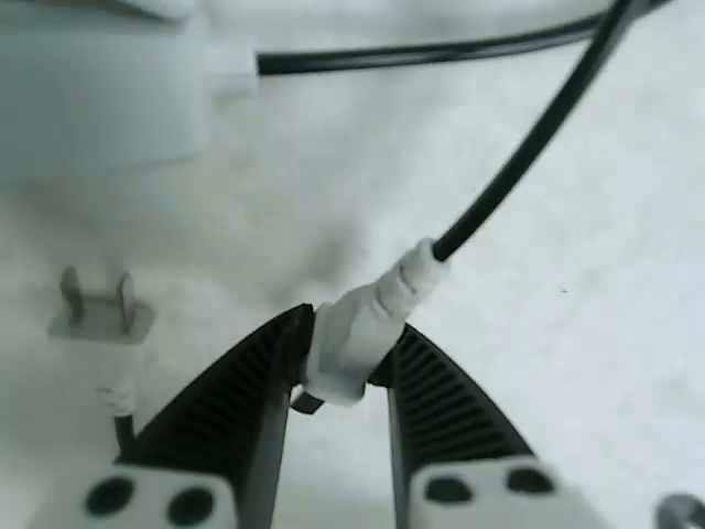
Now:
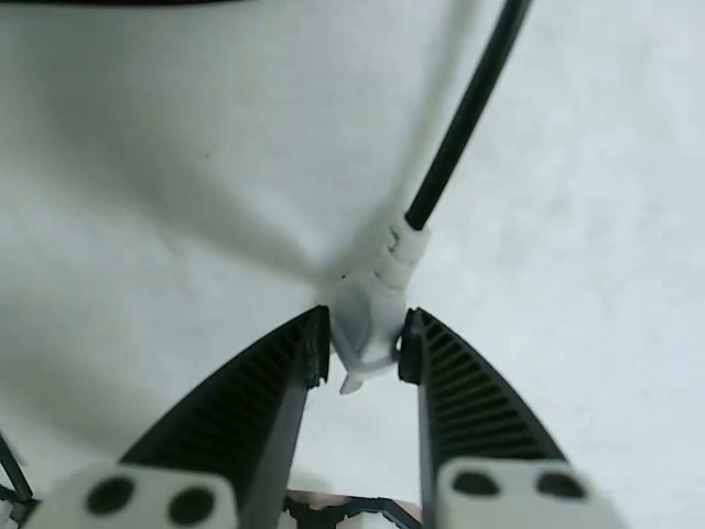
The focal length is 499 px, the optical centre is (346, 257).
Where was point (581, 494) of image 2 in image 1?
on the gripper
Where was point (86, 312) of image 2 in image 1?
hidden
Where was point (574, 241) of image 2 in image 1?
out of view
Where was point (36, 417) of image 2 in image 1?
hidden
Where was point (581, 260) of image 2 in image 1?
out of view
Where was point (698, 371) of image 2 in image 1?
out of view
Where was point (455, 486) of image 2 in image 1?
on the gripper
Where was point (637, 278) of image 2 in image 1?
out of view
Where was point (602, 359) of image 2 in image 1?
out of view
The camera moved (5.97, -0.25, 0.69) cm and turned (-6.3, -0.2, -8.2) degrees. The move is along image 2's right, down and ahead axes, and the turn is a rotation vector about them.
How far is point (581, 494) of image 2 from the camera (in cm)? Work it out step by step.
Match in image 1: it moves with the camera, so can't triangulate
Depth by eye: about 7.3 cm
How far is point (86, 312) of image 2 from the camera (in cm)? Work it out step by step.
Match in image 1: hidden, so can't triangulate
Depth by eye: about 14.8 cm
